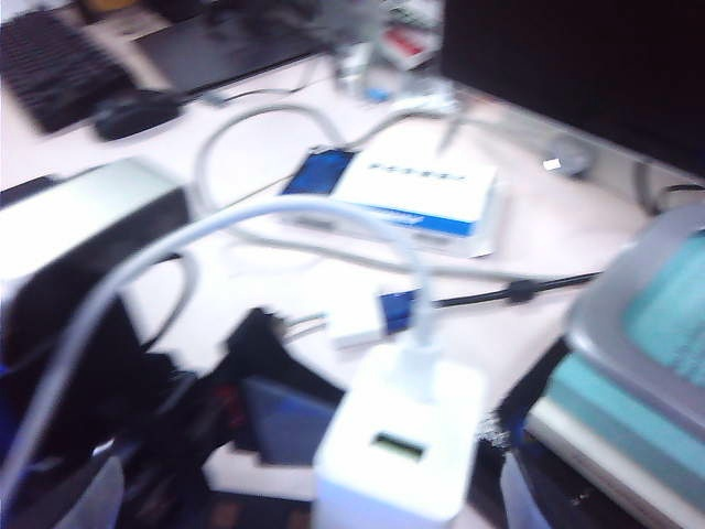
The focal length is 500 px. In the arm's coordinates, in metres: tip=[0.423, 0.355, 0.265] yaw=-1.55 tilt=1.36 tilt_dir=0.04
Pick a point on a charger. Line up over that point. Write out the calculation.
Charger: at (402, 446)
Going straight down, the gripper lands at: (324, 495)
Gap right in the picture ≈ 0.017 m
Gap up in the picture ≈ 0.012 m
Picture right, in the arm's axes = (cos(yaw), sin(yaw)) = (cos(-1.55), sin(-1.55)) = (0.021, -1.000)
Picture up, in the arm's axes = (-sin(yaw), cos(yaw)) = (1.000, 0.021)
Move = gap right × picture right + gap up × picture up = 0.017 × (0.021, -1.000) + 0.012 × (1.000, 0.021) = (0.012, -0.017) m
New position = tip + move = (0.423, 0.355) + (0.012, -0.017) = (0.435, 0.338) m
Distance to move = √(0.012² + (-0.017)²) = 0.021 m
Lined up before moving (within 0.02 m)? 0.021 ≥ 0.02, so no
